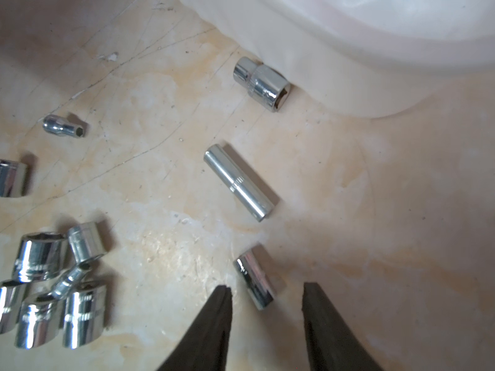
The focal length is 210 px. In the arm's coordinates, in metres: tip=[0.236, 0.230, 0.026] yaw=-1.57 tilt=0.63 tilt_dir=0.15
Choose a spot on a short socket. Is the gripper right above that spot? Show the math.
Short socket: pixel (256, 278)
Spot straight below the gripper: (267, 292)
Offset right in the image ≈ -0.005 m
Offset up in the image ≈ 0.006 m
Image right, in the arm's axes = (cos(yaw), sin(yaw)) = (cos(-1.57), sin(-1.57)) = (0.001, -1.000)
Image up, in the arm's axes = (-sin(yaw), cos(yaw)) = (1.000, 0.001)
Move = offset right × image right + offset up × image up = -0.005 × (0.001, -1.000) + 0.006 × (1.000, 0.001) = (0.006, 0.005) m
Target = tip + move = (0.236, 0.230) + (0.006, 0.005) = (0.242, 0.235) m
Distance to move = √(0.006² + 0.005²) = 0.008 m
Lined up (within 0.02 m)? 0.008 < 0.02, so yes
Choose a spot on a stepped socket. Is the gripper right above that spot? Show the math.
Stepped socket: pixel (261, 83)
Spot straight below the gripper: (267, 292)
Offset right in the image ≈ -0.002 m
Offset up in the image ≈ 0.100 m
Image right, in the arm's axes = (cos(yaw), sin(yaw)) = (cos(-1.57), sin(-1.57)) = (0.001, -1.000)
Image up, in the arm's axes = (-sin(yaw), cos(yaw)) = (1.000, 0.001)
Move = offset right × image right + offset up × image up = -0.002 × (0.001, -1.000) + 0.100 × (1.000, 0.001) = (0.100, 0.002) m
Target = tip + move = (0.236, 0.230) + (0.100, 0.002) = (0.336, 0.232) m
Distance to move = √(0.100² + 0.002²) = 0.100 m
Lined up (within 0.02 m)? 0.100 ≥ 0.02, so no
